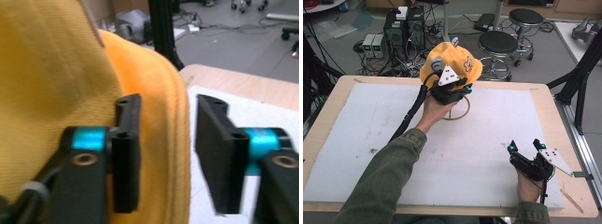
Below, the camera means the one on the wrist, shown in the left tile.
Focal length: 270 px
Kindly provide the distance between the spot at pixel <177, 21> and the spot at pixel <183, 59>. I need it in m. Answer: 0.91 metres
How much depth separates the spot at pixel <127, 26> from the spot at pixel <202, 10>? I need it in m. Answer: 0.89 metres
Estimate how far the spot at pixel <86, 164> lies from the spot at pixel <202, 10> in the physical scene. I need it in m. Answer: 3.33 metres
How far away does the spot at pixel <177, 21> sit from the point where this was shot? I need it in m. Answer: 2.82 metres
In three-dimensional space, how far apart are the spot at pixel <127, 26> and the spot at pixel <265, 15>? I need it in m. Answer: 1.45 metres
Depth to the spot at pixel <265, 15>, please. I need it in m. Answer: 2.69 metres
